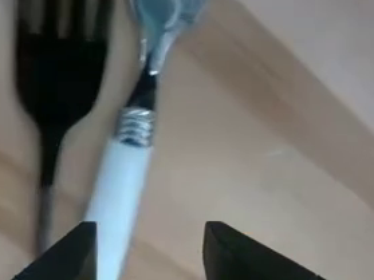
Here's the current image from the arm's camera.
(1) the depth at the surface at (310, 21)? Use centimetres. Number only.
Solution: 12.9
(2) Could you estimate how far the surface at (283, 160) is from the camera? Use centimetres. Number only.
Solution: 14.1
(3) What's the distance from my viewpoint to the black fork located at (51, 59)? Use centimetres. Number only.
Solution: 11.8
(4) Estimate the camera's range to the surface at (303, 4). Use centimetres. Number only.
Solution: 12.7
